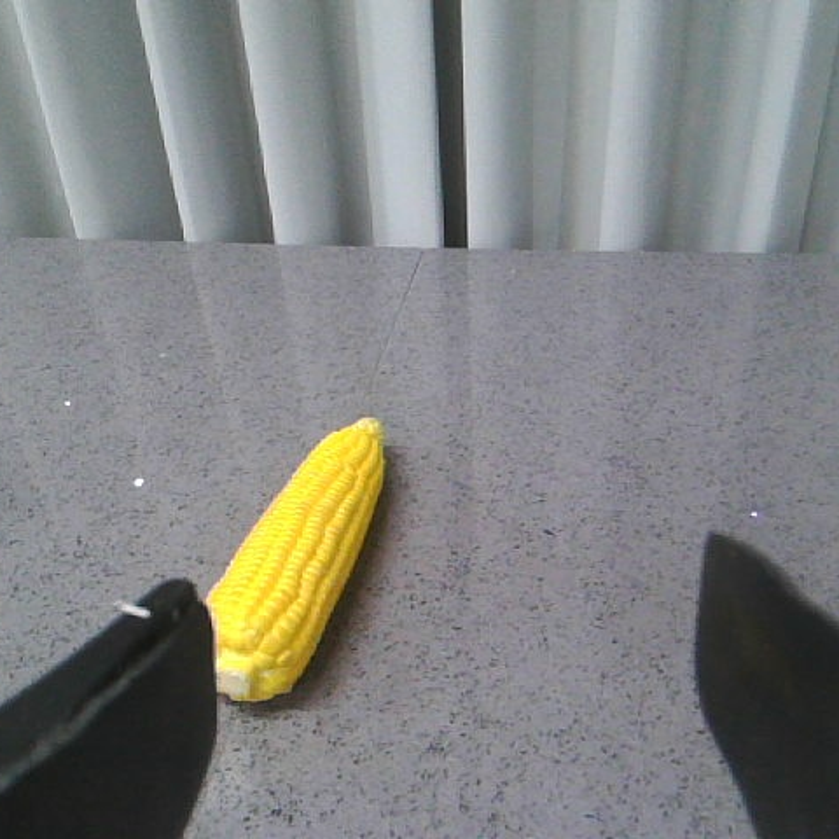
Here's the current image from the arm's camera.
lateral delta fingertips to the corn 0.073 m left
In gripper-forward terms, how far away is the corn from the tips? 0.195 m
